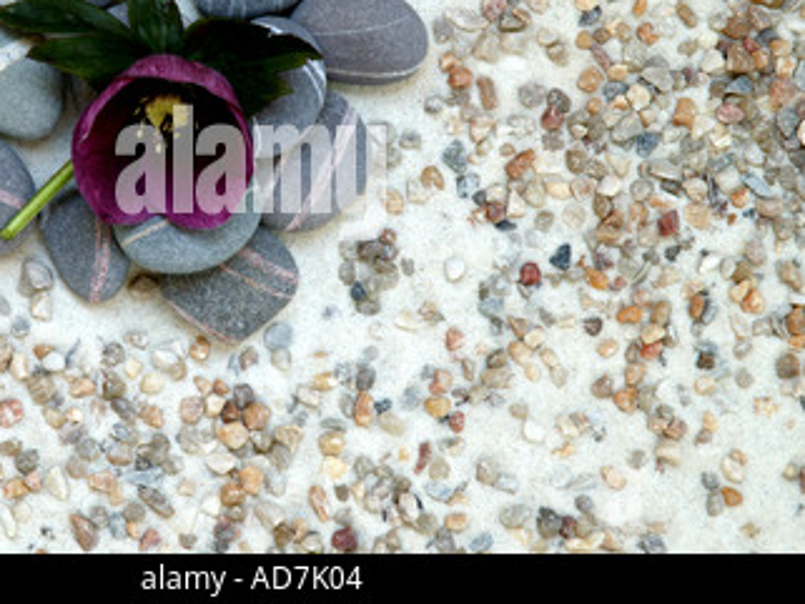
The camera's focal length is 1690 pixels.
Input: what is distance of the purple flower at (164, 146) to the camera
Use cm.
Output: about 57.0 centimeters
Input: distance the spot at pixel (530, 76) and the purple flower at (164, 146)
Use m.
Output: about 0.140 meters
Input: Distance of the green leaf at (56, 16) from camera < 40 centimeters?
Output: no
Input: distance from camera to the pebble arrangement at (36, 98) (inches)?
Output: about 22.7 inches
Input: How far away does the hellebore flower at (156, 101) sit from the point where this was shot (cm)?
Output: about 56.2 centimeters
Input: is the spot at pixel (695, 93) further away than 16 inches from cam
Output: yes
